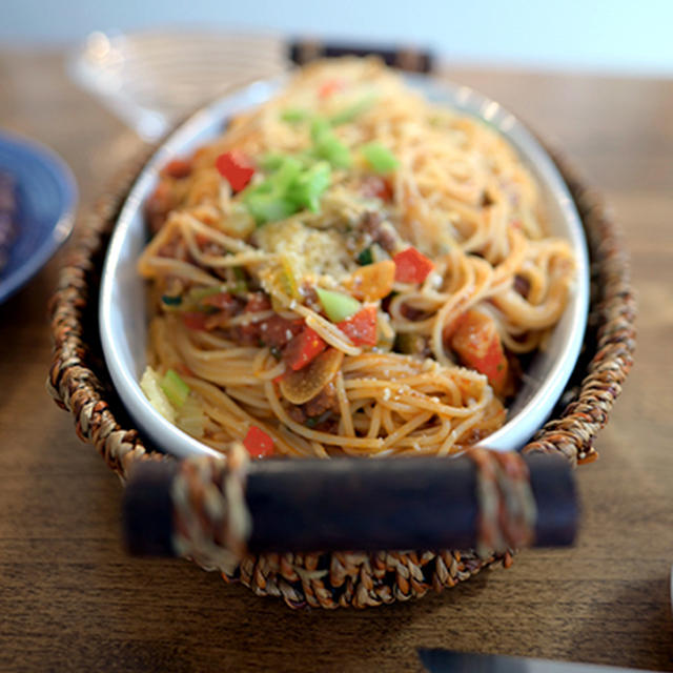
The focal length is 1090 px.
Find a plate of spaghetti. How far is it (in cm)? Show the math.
Pixel: (344, 273)
Opposite edges: (104, 294), (584, 252)
Span in the image = √((584 − 104)² + (294 − 252)²) = 482 px
True span ≈ 18.4 cm
Depth = focal length × true span ÷ span in the image = 1090 × 18.4 ÷ 482 = 41.6 cm
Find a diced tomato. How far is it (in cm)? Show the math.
Pixel: (481, 347)
Opposite edges: (463, 314), (504, 389)
Span in the image = √((504 − 463)² + (389 − 314)²) = 85 px
True span ≈ 3.1 cm
Depth = focal length × true span ÷ span in the image = 1090 × 3.1 ÷ 85 = 39.8 cm
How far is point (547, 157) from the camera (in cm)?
50.1
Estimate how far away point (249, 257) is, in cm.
40.8
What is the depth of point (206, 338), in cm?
41.4
